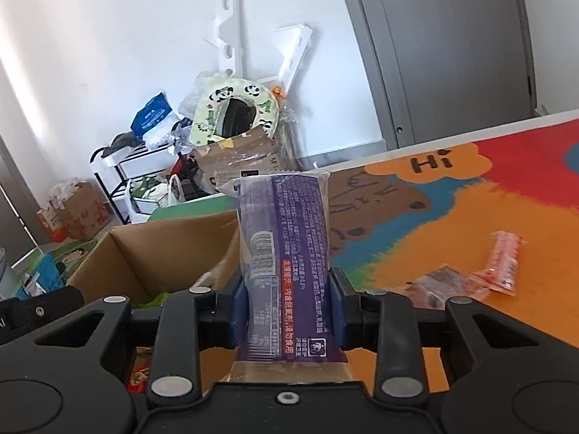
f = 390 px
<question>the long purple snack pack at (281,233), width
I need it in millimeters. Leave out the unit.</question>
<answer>30</answer>
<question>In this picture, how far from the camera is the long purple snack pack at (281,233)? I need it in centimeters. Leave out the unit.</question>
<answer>14.1</answer>
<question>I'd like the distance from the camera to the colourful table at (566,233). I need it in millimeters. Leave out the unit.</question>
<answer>290</answer>
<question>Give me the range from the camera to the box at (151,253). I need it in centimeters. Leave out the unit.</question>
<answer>35.2</answer>
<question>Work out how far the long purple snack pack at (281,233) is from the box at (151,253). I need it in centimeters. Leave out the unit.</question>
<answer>25.2</answer>
